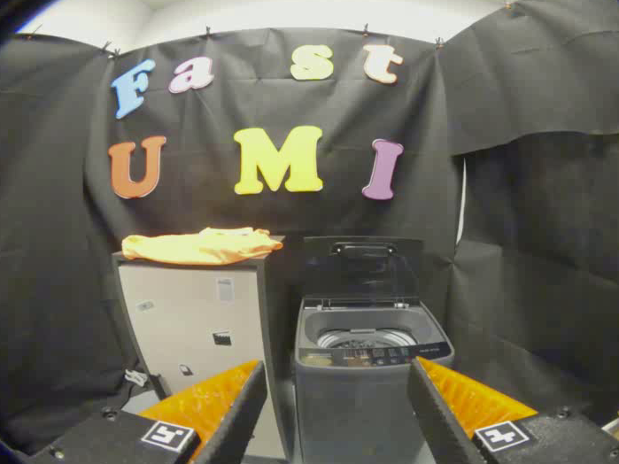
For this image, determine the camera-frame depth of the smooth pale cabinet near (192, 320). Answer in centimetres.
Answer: 53.3cm
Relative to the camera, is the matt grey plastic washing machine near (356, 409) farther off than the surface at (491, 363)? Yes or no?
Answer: no
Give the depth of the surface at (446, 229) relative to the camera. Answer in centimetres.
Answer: 109.3cm
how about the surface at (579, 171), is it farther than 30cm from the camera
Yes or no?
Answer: yes
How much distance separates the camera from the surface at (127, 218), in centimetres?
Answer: 103.2cm
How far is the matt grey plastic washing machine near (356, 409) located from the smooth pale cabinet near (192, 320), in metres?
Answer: 0.419m
